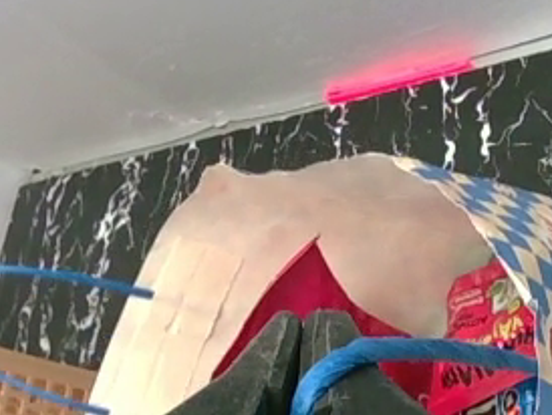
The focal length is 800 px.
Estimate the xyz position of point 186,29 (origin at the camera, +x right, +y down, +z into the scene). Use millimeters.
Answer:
(-82, -165, 751)

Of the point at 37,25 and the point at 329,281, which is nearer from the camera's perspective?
the point at 329,281

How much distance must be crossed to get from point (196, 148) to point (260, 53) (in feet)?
0.583

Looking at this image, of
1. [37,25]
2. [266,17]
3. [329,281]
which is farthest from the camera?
[37,25]

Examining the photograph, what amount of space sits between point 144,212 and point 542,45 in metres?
0.492

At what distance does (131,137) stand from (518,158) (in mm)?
529

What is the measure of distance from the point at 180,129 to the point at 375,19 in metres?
0.323

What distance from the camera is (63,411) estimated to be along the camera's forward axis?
2.452ft

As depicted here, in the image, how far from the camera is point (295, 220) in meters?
0.388

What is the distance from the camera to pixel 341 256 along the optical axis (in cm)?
39.0

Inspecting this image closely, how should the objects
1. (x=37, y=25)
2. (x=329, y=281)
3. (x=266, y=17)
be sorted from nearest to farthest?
(x=329, y=281), (x=266, y=17), (x=37, y=25)

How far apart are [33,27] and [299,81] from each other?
267mm

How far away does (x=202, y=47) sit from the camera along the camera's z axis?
0.773 m

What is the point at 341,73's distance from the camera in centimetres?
75.7

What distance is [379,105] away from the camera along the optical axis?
0.723 metres

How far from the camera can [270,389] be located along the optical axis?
4.14 inches

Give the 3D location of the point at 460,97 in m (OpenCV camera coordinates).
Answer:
(0.155, -0.092, 0.659)

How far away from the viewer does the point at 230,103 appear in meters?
0.860

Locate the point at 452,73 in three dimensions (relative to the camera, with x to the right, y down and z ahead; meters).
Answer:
(0.152, -0.115, 0.676)

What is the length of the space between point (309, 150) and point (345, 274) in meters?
0.386

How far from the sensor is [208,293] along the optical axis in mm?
390

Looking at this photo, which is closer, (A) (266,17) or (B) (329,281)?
(B) (329,281)
